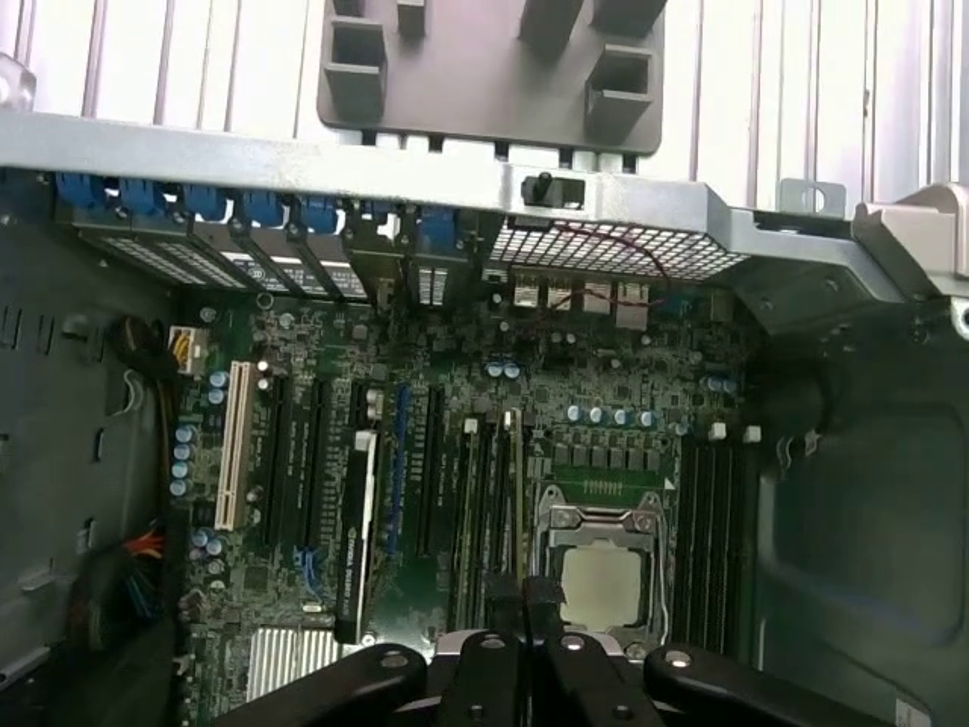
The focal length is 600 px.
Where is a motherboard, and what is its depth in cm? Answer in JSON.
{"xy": [374, 465], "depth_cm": 25.5}
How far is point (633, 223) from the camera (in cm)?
18.9
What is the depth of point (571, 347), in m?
0.336
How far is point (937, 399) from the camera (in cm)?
22.1
